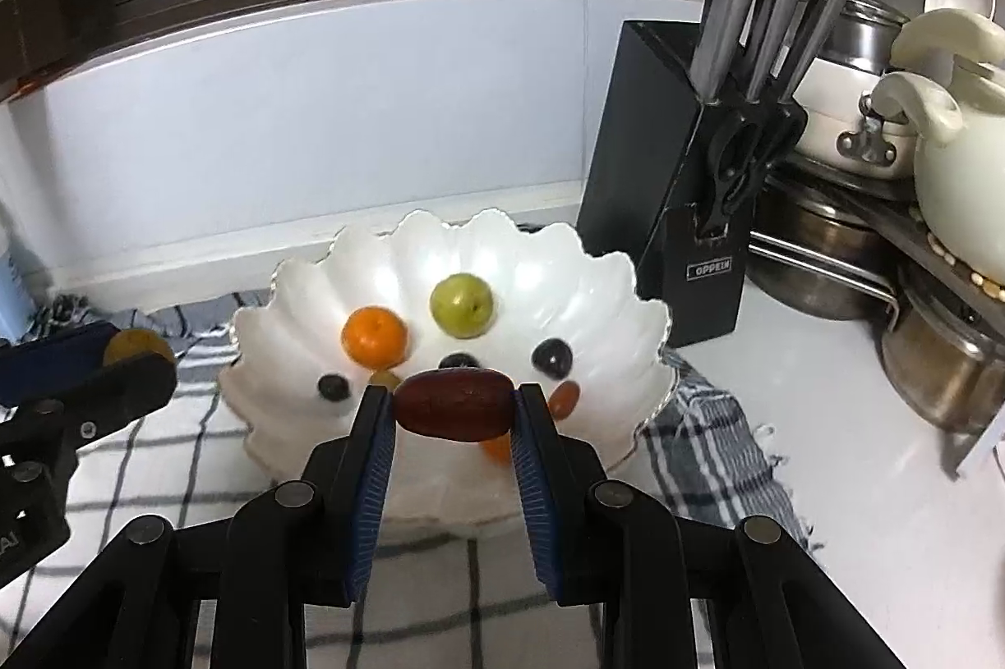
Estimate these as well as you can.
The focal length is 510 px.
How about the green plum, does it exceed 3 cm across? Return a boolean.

true

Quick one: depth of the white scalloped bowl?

39.2 cm

